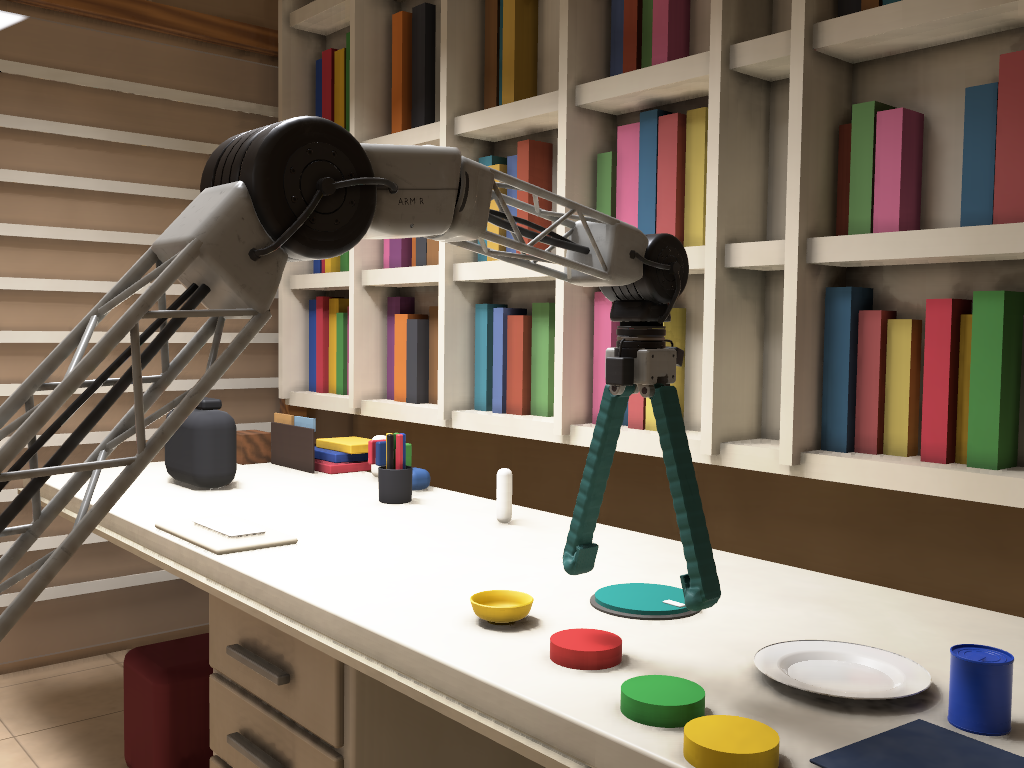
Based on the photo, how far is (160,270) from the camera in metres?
0.815

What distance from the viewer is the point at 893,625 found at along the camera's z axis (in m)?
1.519

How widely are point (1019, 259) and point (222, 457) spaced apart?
200.1 centimetres

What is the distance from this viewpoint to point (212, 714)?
220.7 centimetres

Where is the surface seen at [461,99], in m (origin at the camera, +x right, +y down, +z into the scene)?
(-0.146, -0.825, 2.814)

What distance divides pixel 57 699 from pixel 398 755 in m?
1.833

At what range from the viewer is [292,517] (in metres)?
2.321

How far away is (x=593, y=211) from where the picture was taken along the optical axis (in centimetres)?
113.4

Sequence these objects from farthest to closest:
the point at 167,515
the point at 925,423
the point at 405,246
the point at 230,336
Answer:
the point at 230,336 > the point at 405,246 > the point at 167,515 > the point at 925,423

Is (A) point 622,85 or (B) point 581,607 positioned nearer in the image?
(B) point 581,607

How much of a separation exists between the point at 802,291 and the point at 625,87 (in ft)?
2.304

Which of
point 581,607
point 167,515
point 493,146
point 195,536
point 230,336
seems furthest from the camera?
point 230,336

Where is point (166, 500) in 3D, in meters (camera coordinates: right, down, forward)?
(-0.899, 0.303, 2.525)

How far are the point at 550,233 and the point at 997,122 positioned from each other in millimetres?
1030

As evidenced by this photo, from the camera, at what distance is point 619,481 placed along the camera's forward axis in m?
3.028

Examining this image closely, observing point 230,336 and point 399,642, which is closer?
point 399,642

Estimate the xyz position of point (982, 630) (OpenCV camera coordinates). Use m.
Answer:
(0.727, 0.381, 1.499)

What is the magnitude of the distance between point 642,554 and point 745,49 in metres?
1.075

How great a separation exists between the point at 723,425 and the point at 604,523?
1042mm

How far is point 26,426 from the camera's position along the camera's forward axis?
2.363ft

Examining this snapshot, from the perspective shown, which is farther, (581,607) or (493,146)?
(493,146)

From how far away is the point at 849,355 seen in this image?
1.946 meters

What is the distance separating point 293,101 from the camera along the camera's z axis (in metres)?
3.558
